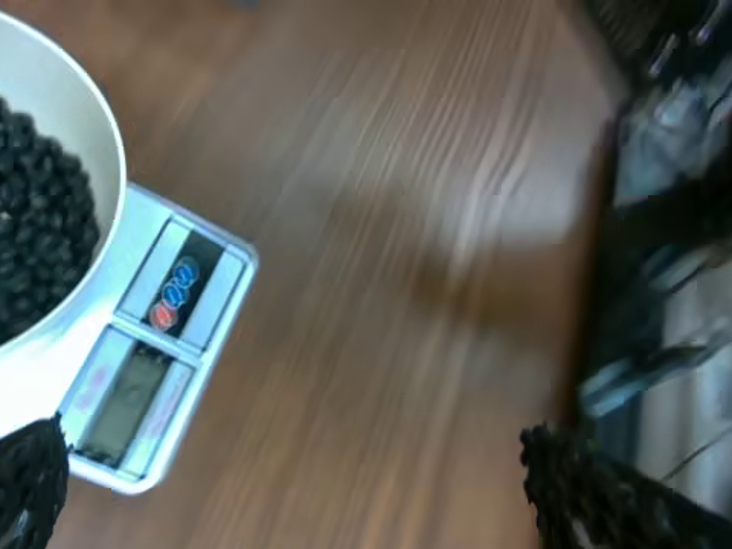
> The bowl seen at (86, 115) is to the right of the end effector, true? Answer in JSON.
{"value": false}
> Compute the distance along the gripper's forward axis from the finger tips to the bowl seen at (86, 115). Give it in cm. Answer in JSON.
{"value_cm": 16.8}
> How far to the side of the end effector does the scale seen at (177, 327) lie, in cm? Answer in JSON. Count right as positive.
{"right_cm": -7.4}
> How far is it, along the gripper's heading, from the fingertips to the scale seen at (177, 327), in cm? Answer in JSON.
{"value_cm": 16.9}
